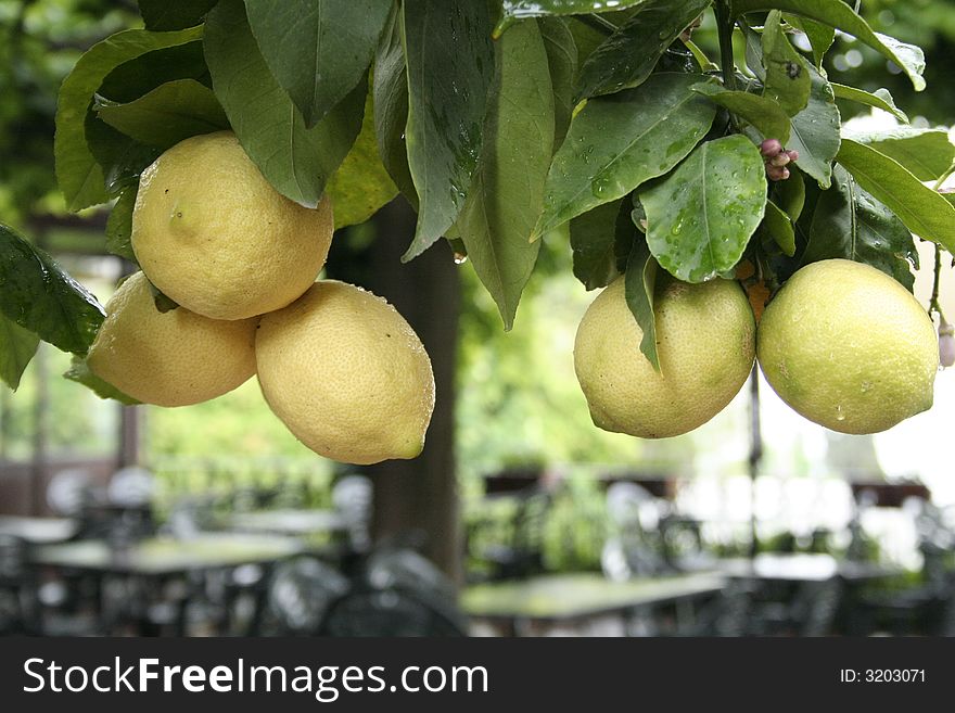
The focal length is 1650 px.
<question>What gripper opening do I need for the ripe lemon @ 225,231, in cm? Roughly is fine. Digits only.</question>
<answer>7</answer>
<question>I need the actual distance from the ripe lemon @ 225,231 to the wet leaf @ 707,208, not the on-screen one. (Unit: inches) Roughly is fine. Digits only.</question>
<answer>7</answer>
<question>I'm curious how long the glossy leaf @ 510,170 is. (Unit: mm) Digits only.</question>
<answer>115</answer>
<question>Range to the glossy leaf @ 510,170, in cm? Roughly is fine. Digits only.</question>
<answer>62</answer>
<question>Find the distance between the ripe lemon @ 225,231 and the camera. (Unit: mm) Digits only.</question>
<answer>603</answer>
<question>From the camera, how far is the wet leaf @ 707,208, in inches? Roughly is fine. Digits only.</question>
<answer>22</answer>
